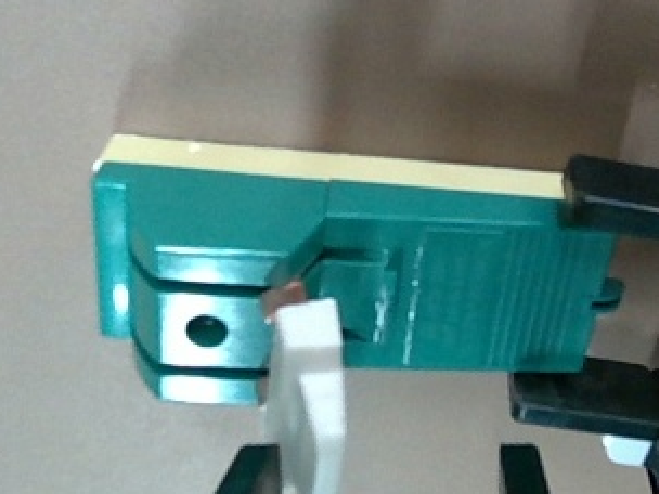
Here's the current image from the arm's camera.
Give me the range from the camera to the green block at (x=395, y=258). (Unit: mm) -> 191 millimeters
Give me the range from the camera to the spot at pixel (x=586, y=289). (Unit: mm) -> 197 millimeters
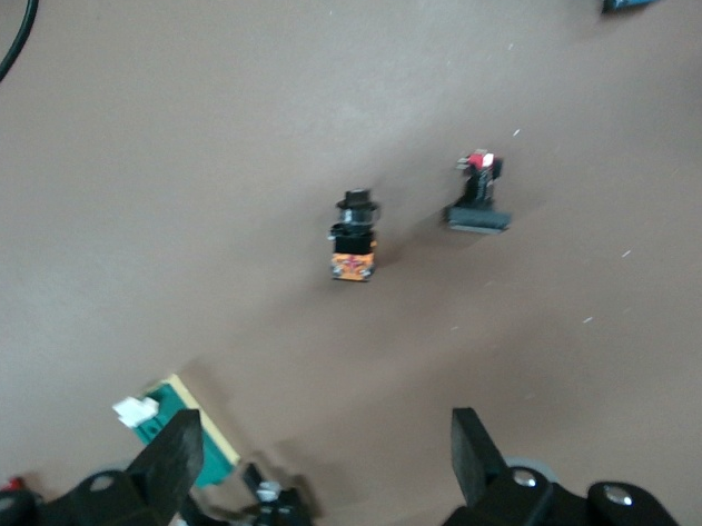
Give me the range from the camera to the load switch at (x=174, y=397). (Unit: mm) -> 433 millimeters
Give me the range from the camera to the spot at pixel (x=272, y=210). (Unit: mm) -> 390 millimeters
